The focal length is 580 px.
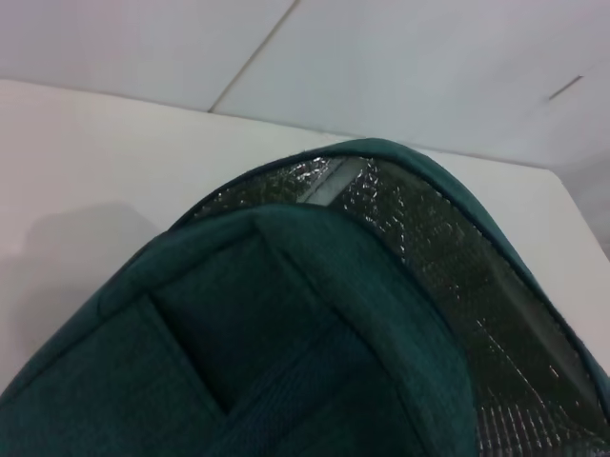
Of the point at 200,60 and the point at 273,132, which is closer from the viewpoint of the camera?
the point at 200,60

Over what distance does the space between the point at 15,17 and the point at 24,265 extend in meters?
0.13

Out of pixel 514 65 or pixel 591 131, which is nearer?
pixel 514 65

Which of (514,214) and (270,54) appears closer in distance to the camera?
(270,54)

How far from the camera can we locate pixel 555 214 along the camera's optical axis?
2.610ft

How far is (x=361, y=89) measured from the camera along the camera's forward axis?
19.32 inches

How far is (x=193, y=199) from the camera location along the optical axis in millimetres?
395

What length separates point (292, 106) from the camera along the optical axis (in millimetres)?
480

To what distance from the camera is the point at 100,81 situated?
376mm

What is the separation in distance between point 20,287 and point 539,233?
62.5cm

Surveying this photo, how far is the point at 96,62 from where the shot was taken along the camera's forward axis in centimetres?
36.0

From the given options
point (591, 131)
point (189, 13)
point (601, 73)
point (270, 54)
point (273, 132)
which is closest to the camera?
point (189, 13)

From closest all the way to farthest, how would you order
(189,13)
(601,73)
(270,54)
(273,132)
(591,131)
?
(189,13) < (270,54) < (273,132) < (601,73) < (591,131)

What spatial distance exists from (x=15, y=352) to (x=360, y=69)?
32.3 centimetres

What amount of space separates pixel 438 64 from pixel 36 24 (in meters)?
0.32

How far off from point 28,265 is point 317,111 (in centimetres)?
28.2

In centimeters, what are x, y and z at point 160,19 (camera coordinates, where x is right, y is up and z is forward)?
(-8.2, 12.5, 34.5)

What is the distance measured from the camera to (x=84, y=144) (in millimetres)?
359

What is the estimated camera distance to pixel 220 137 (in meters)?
0.44

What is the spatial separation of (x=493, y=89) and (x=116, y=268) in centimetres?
41.3

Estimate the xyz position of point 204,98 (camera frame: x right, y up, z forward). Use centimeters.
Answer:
(-7.0, 9.8, 42.9)

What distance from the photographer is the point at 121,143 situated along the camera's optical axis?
0.38 meters

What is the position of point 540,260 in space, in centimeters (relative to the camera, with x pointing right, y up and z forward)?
(28.8, -3.5, 69.7)
